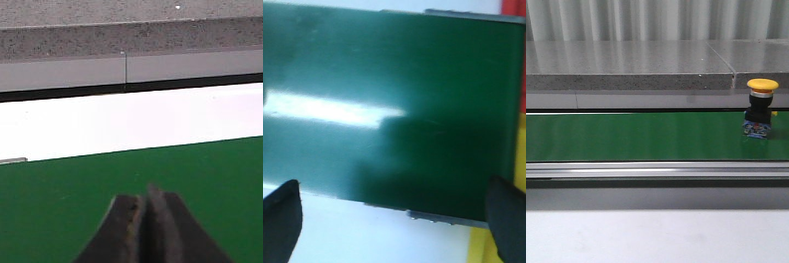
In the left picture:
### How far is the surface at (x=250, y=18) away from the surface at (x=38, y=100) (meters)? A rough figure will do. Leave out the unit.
0.27

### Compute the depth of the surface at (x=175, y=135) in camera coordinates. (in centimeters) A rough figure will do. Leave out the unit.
53

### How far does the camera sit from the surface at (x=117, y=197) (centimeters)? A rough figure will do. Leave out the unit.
12

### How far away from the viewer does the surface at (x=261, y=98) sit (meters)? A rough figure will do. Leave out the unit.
0.59

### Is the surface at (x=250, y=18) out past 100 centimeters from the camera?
no

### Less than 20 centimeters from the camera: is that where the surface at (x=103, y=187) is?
no

